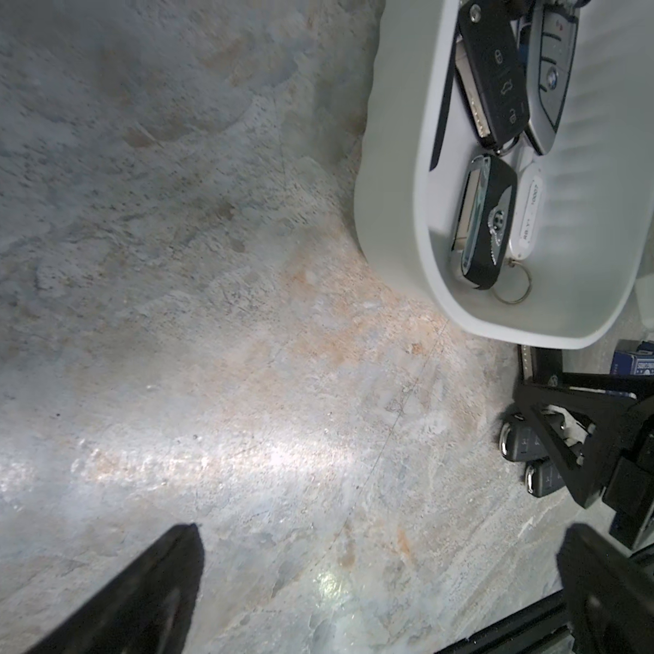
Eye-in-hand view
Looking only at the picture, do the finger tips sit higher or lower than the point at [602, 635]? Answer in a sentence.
The finger tips are higher in the picture.
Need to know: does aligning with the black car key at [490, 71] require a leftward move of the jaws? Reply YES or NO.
NO
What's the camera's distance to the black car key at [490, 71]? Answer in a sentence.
I'd estimate 7.2 inches.
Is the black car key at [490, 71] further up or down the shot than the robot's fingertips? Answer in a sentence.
In the shot, the black car key at [490, 71] appears further up.
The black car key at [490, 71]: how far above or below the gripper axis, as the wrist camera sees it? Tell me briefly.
Just 4.5 inches up.
